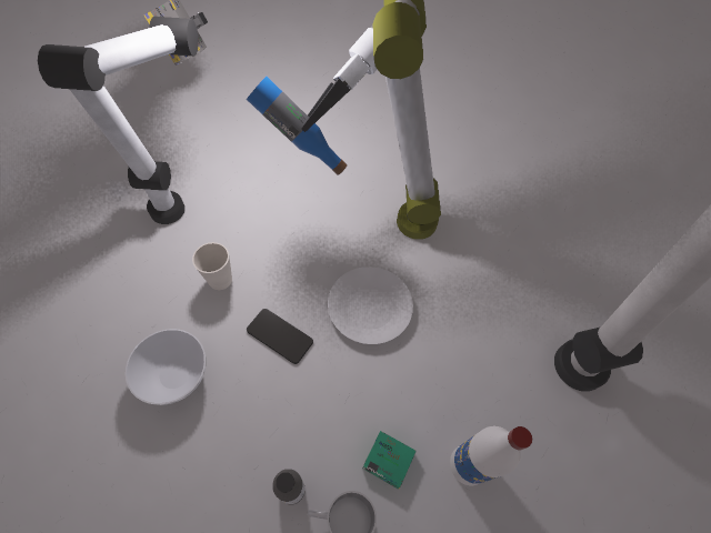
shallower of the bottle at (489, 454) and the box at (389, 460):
The bottle
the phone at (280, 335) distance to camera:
104.1 cm
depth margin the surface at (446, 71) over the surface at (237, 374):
52.7 cm
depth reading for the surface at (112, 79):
144.1 cm
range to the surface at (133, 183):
106.4 cm
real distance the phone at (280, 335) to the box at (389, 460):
34.8 cm
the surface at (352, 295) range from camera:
110.3 cm
